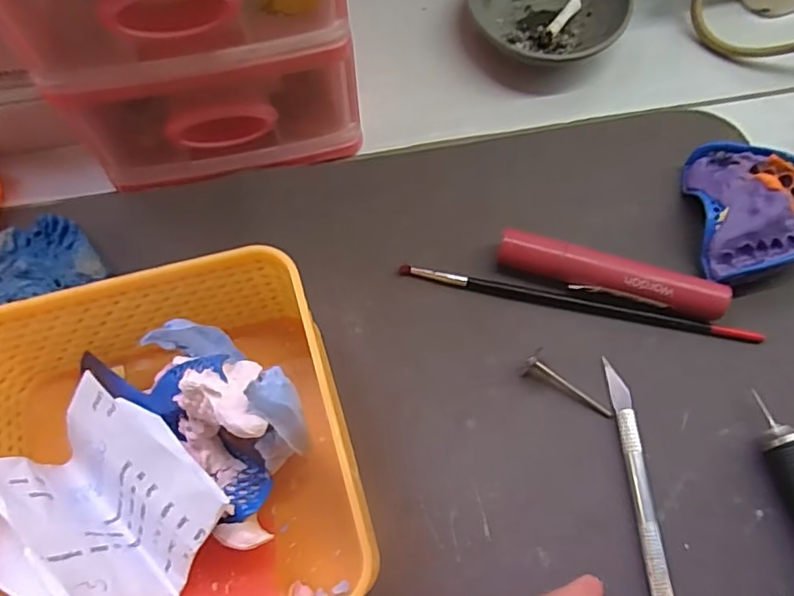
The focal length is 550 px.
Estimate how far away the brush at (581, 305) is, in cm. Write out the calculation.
Opposite edges: (400, 267), (761, 334)
Physical size across the view ≈ 17.5 cm
Size in pixels = √((761 - 400)² + (334 - 267)²) = 367 px
Depth = focal length × physical size / size in pixels = 550 × 17.5 / 367 = 26.2 cm
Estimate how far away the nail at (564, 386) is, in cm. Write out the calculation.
Opposite edges: (522, 368), (612, 413)
Physical size across the view ≈ 4.5 cm
Size in pixels = √((612 - 522)² + (413 - 368)²) = 101 px
Depth = focal length × physical size / size in pixels = 550 × 4.5 / 101 = 24.5 cm
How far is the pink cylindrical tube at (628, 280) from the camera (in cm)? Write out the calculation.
Opposite edges: (498, 244), (729, 307)
Physical size across the view ≈ 11.2 cm
Size in pixels = √((729 - 498)² + (307 - 244)²) = 239 px
Depth = focal length × physical size / size in pixels = 550 × 11.2 / 239 = 25.8 cm
